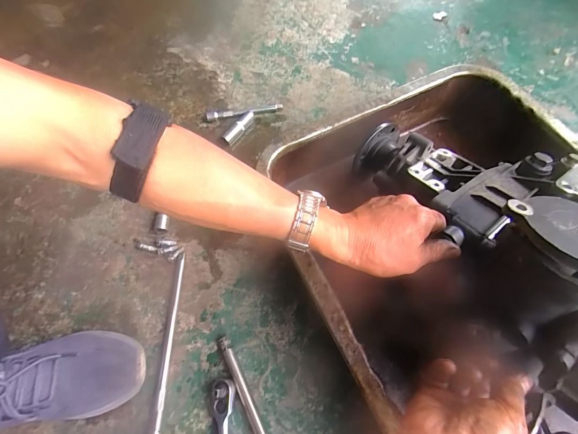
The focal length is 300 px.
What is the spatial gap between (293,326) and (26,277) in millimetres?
431

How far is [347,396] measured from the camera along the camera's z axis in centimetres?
39.3

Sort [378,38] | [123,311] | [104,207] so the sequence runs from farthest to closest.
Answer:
[378,38]
[104,207]
[123,311]

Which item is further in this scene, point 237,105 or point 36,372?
point 237,105

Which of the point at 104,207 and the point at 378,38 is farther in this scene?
the point at 378,38

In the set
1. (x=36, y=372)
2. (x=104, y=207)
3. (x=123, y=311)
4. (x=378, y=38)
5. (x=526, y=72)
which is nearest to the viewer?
(x=36, y=372)

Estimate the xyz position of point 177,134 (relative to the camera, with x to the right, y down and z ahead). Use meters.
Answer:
(-0.083, -0.062, 0.227)

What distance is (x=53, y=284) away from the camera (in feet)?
1.559

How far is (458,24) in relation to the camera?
69.1cm

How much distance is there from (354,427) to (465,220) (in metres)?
0.287

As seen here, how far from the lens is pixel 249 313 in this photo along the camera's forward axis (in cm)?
44.3

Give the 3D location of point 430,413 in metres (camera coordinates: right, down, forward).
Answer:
(0.109, 0.151, 0.233)

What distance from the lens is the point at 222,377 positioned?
0.409 m

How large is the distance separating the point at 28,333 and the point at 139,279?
0.166 m

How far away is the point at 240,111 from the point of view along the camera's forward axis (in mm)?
604

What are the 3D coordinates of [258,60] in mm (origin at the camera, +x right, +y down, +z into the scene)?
(-68, -345, 671)

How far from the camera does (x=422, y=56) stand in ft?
2.153

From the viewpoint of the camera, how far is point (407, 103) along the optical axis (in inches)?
19.23

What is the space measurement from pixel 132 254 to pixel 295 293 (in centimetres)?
27.3

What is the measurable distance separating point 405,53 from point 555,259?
0.603m

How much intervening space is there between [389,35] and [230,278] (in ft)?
2.129

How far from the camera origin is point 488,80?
1.565 feet

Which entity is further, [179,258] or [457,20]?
[457,20]
